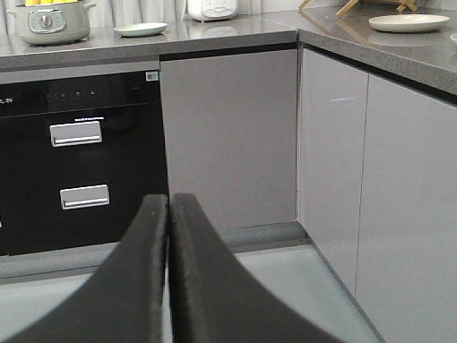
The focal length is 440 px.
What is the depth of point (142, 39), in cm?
150.5
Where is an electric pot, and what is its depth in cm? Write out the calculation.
Location: (56, 22)
Opposite edges: (17, 25), (88, 21)
Span in the image = √((88 − 17)² + (25 − 21)²) = 71 px
Actual span ≈ 23.6 cm
Depth = focal length × actual span ÷ span in the image = 440 × 23.6 ÷ 71 = 146.3 cm
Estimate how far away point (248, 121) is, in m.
1.55
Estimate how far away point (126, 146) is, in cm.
153.9
